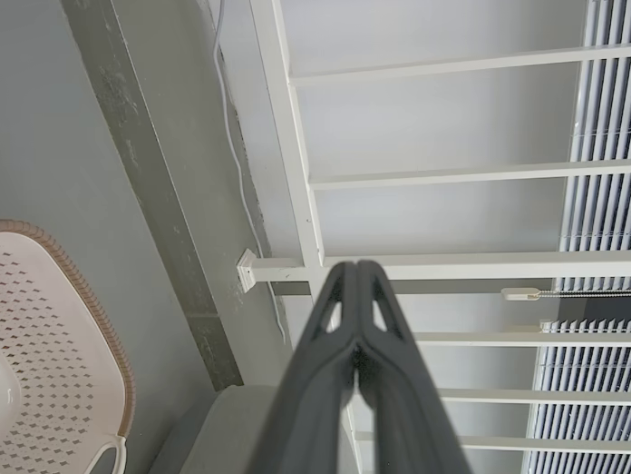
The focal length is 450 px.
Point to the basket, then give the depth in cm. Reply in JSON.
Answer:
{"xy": [59, 374], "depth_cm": 52.4}

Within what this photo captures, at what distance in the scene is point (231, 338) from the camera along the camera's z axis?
94.0cm

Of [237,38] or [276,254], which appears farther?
[276,254]

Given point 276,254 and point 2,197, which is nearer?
point 2,197

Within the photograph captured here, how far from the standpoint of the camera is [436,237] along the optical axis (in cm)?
112.3

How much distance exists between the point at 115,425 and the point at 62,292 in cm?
16.6

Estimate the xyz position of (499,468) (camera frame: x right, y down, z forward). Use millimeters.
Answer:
(558, 699, 1285)

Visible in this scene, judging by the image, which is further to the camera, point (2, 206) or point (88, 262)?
point (88, 262)

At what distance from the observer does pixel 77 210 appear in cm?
64.5

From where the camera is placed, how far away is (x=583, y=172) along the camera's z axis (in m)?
0.74

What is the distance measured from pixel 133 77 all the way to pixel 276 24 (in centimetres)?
23.6

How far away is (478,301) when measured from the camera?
1154 millimetres

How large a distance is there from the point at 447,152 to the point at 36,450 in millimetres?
932

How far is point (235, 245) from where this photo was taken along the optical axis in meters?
0.99

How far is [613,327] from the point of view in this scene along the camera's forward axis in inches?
41.31

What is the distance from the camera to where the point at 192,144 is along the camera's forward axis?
82.2 cm

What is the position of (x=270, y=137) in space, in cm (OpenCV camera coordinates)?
(-10.6, -23.8, 107.7)

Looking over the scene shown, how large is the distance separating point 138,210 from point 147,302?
0.16 metres
